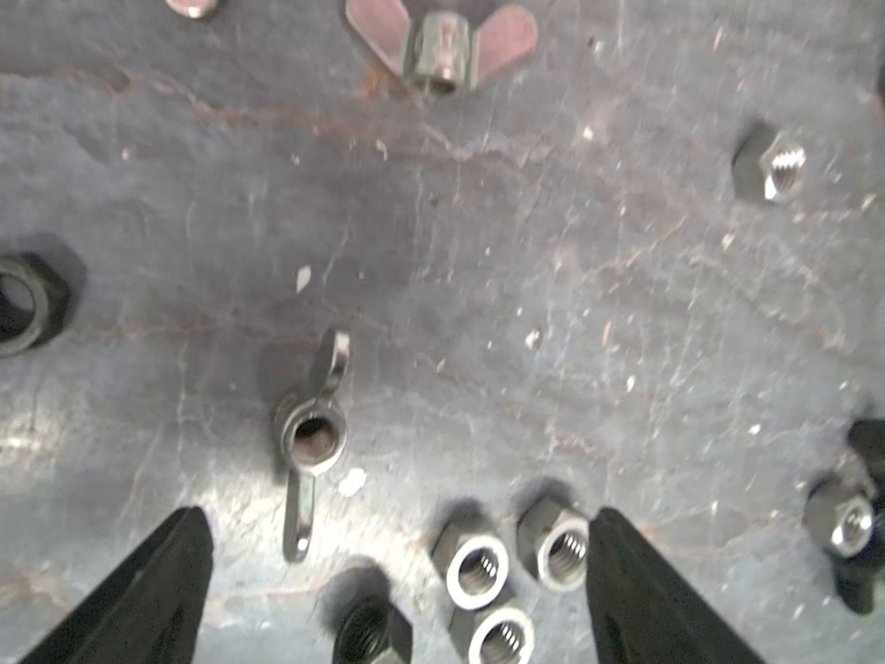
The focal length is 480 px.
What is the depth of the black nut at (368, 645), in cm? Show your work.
Real size ≈ 2.4 cm
Endpoints: (335, 633), (411, 661)
Size in pixels = √((411 - 335)² + (661 - 633)²) = 81 px
Distance from the camera = focal length · real size / size in pixels = 480 · 2.4 / 81 = 14.2 cm
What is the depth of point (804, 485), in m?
0.213
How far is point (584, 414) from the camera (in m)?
0.172
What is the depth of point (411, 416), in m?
0.150
